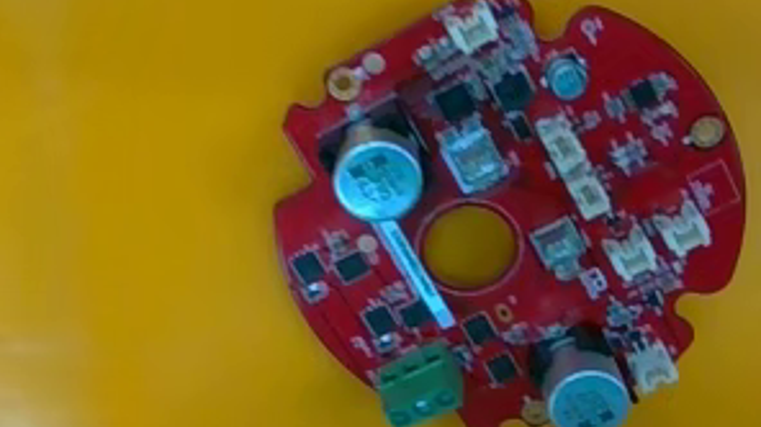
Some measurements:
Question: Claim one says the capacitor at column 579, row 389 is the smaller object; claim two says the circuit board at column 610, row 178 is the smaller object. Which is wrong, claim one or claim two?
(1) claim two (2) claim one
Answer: 1

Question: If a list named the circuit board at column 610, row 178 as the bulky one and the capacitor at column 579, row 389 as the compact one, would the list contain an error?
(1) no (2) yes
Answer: 1

